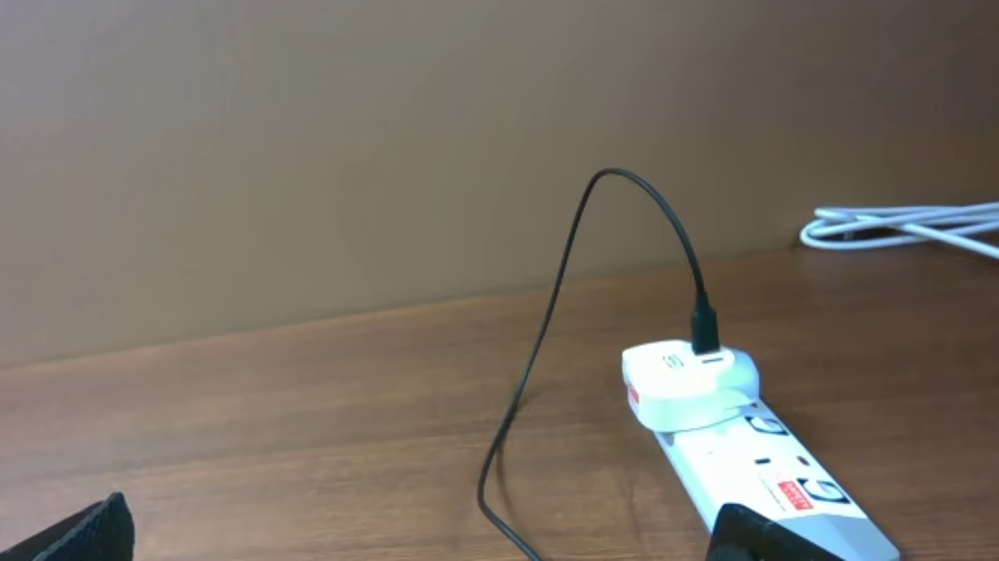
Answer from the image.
how much distance between gripper fingers and the socket @ column 752, row 464
I need it in cm. Format: JSON
Answer:
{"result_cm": 27.7}
